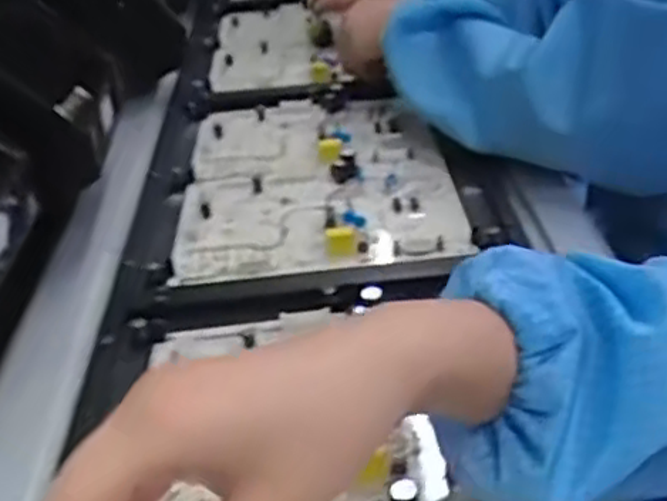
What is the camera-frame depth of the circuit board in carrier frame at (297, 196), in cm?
66.9
